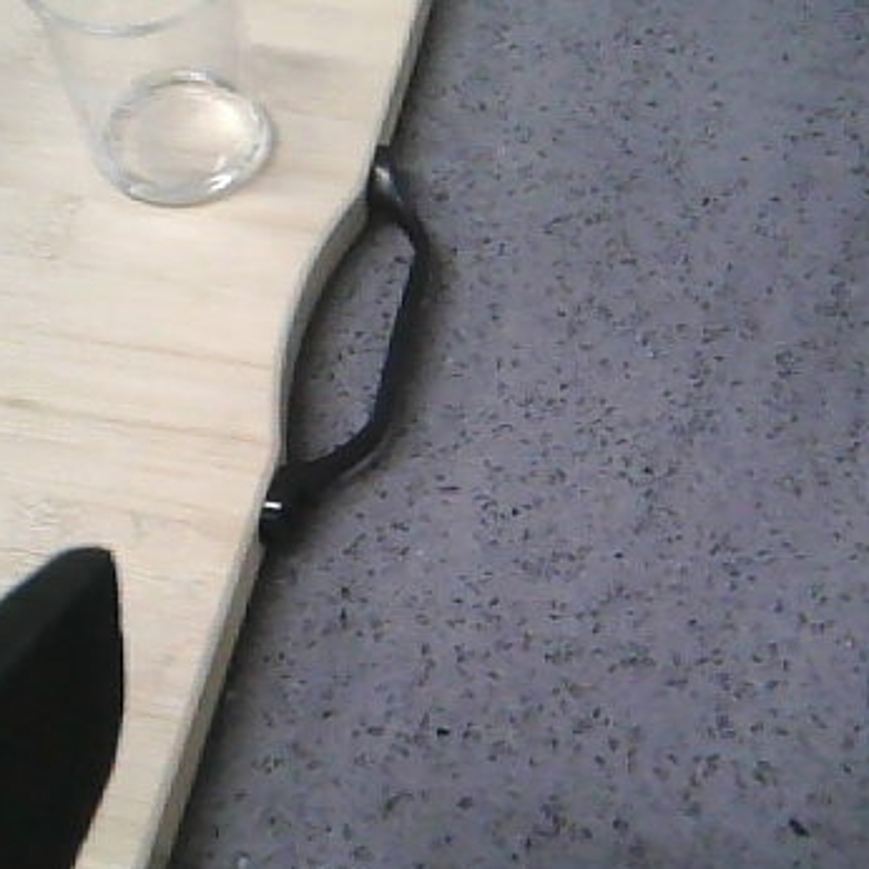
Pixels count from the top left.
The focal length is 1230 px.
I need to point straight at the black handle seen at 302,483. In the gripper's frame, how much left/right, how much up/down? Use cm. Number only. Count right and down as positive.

(-4.7, 6.1)

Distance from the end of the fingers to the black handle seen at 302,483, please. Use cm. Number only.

15.8

